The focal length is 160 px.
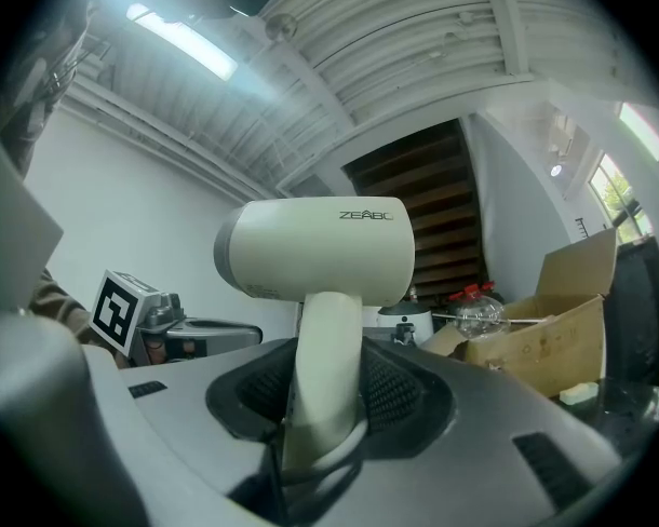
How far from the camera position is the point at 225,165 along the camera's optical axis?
57.81 inches

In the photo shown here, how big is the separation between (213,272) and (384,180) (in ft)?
7.317

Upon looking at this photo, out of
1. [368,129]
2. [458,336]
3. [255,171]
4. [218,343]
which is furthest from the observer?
[255,171]

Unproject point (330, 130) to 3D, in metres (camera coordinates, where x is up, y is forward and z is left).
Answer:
(1.319, 1.336, -0.006)

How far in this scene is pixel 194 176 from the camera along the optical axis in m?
1.455

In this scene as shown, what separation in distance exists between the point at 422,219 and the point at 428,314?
3.582 feet

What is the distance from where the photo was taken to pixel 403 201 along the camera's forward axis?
1.729m

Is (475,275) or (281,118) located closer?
(281,118)

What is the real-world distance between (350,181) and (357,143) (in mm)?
475

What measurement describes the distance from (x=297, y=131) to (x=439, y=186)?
5.290 ft

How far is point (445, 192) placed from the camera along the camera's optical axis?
1.443 meters

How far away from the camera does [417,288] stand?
2351mm

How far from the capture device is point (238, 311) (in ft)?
6.076

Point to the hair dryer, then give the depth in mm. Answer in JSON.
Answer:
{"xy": [318, 247], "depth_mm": 90}

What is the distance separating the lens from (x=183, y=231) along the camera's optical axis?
1.367 metres

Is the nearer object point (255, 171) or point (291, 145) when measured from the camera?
point (291, 145)

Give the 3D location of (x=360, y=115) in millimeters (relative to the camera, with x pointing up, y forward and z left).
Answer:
(1393, 1190, -291)

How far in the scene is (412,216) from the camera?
183.1cm
